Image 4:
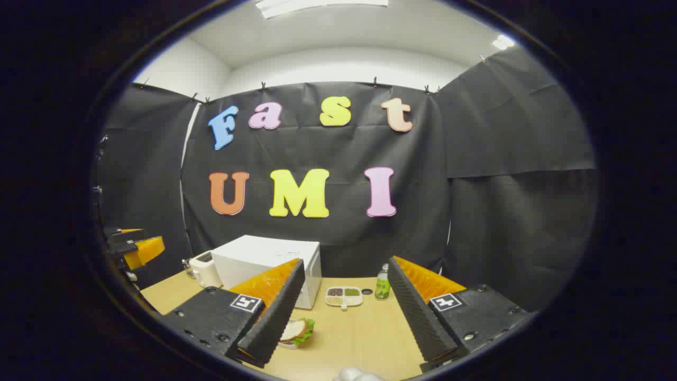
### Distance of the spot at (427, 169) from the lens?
About 35.9 inches.

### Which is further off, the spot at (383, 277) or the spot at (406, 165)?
It's the spot at (406, 165).

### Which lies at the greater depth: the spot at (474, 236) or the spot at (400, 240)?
The spot at (400, 240) lies farther out.

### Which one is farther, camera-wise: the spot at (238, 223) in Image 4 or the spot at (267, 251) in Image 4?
The spot at (238, 223) in Image 4 is further away.

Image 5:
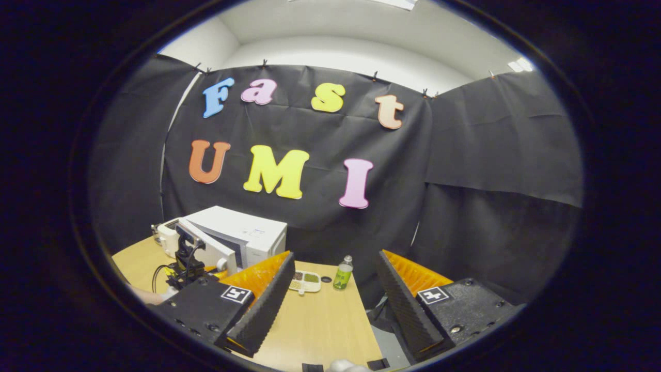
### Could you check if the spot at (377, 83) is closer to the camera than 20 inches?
no

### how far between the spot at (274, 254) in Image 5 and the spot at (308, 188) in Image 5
About 18.7 inches apart.

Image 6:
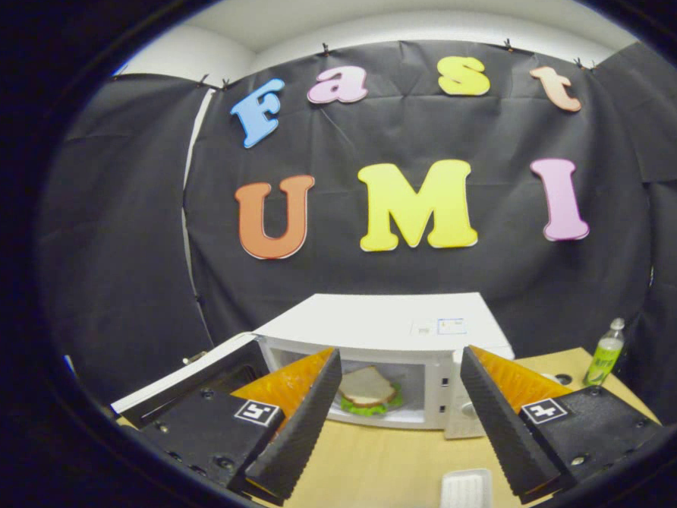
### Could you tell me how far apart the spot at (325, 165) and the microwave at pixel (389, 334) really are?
My estimate is 24.8 inches.

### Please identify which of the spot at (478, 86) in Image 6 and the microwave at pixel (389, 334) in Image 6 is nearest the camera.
The microwave at pixel (389, 334) in Image 6 is the nearer one.

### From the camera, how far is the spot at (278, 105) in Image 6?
Depth: 30.9 inches.

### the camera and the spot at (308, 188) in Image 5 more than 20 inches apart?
yes

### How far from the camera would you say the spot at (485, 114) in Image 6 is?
Somewhere near 22.5 inches.

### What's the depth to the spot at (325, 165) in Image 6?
29.8 inches, roughly.

